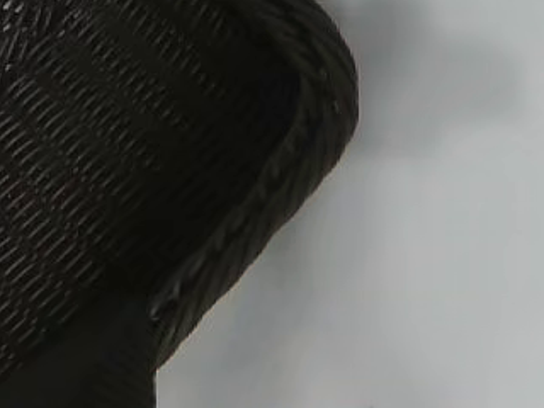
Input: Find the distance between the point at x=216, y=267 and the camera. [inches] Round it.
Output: 10 inches.
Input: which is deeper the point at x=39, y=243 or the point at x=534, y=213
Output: The point at x=39, y=243.
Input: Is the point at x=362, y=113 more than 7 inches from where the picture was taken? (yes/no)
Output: Yes.
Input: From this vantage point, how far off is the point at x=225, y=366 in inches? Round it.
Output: 14 inches.
